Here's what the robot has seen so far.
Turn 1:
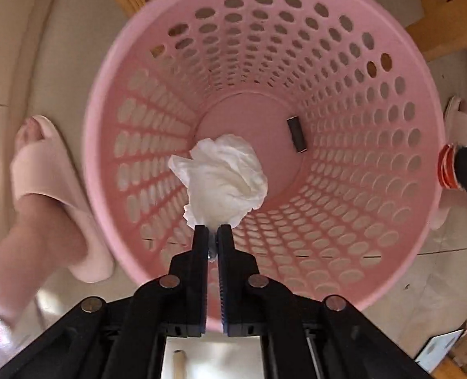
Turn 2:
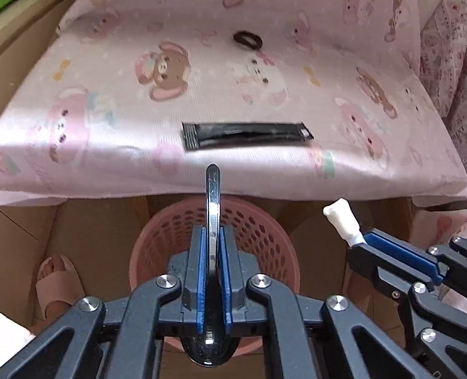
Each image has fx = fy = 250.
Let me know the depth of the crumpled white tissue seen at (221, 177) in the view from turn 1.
around 13.8 cm
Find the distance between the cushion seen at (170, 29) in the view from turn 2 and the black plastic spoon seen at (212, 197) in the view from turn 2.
around 24.1 cm
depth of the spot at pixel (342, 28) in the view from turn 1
around 14.8 cm
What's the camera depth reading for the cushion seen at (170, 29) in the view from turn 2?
around 24.7 cm
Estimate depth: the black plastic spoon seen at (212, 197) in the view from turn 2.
around 11.7 cm
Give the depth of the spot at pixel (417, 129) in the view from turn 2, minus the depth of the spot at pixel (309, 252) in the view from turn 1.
3.5 cm
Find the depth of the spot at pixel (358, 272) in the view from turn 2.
around 12.9 cm
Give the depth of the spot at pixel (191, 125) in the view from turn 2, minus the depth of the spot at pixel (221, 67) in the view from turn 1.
-6.0 cm
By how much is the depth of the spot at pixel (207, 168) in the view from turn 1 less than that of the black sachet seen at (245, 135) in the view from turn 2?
3.7 cm
